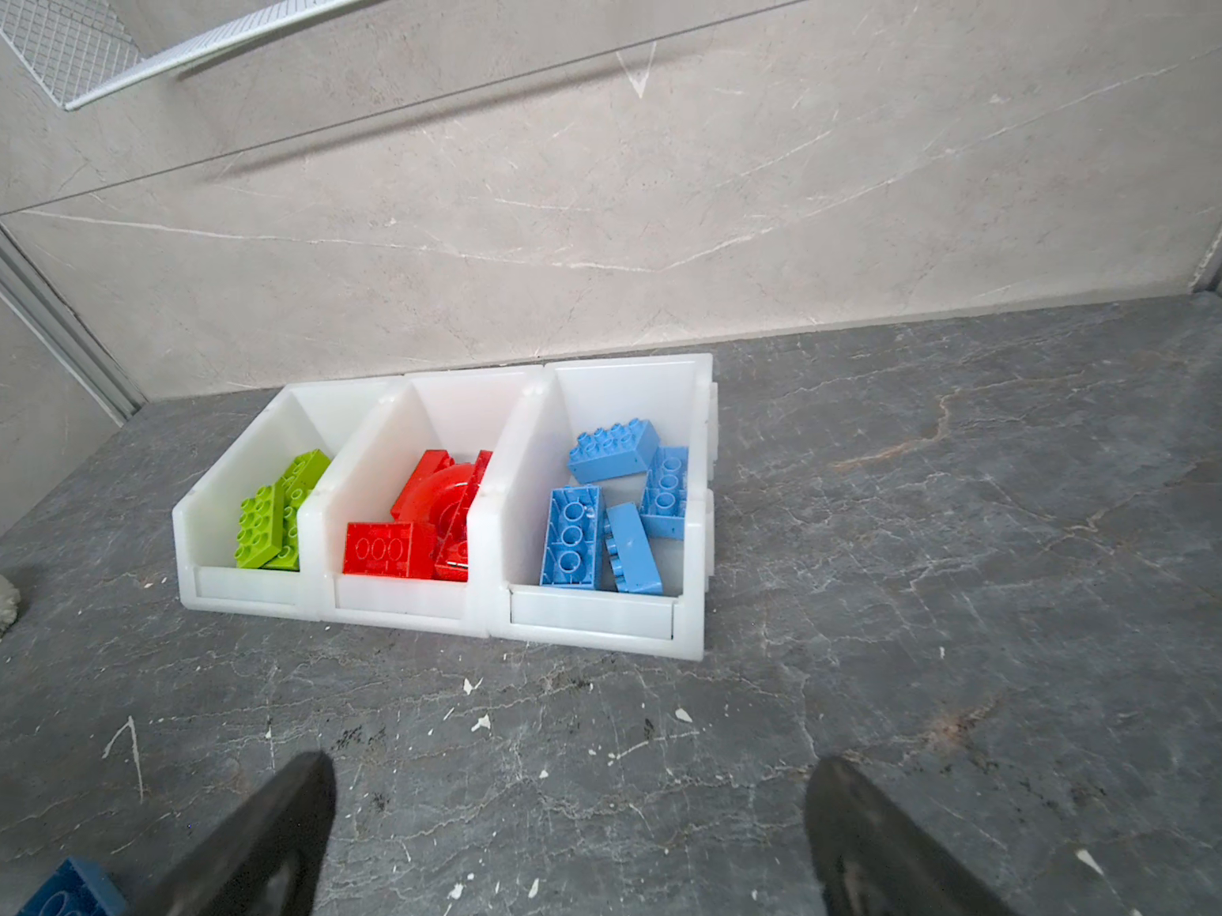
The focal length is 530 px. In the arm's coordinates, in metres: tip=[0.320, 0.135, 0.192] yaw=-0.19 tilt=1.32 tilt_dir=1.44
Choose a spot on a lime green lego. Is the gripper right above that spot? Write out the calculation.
Lime green lego: pixel (258, 538)
Going straight down, the gripper lands: below the picture
Gap right in the picture ≈ -0.251 m
Gap up in the picture ≈ 0.219 m
Picture right, in the arm's axes = (cos(yaw), sin(yaw)) = (cos(-0.19), sin(-0.19)) = (0.982, -0.189)
Picture up, in the arm's axes = (-sin(yaw), cos(yaw)) = (0.189, 0.982)
Move = gap right × picture right + gap up × picture up = -0.251 × (0.982, -0.189) + 0.219 × (0.189, 0.982) = (-0.205, 0.262) m
Target = tip + move = (0.320, 0.135) + (-0.205, 0.262) = (0.115, 0.397) m
Distance to move = √((-0.205)² + 0.262²) = 0.333 m
Lined up (within 0.02 m)? 0.333 ≥ 0.02, so no
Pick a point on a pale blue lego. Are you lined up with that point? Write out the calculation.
Pale blue lego: pixel (612, 452)
Going straight down, the gripper lands: below the picture
Gap right in the picture ≈ 0.003 m
Gap up in the picture ≈ 0.248 m
Picture right, in the arm's axes = (cos(yaw), sin(yaw)) = (cos(-0.19), sin(-0.19)) = (0.982, -0.189)
Picture up, in the arm's axes = (-sin(yaw), cos(yaw)) = (0.189, 0.982)
Move = gap right × picture right + gap up × picture up = 0.003 × (0.982, -0.189) + 0.248 × (0.189, 0.982) = (0.050, 0.243) m
Target = tip + move = (0.320, 0.135) + (0.050, 0.243) = (0.370, 0.378) m
Distance to move = √(0.050² + 0.243²) = 0.248 m
Lined up (within 0.02 m)? 0.248 ≥ 0.02, so no
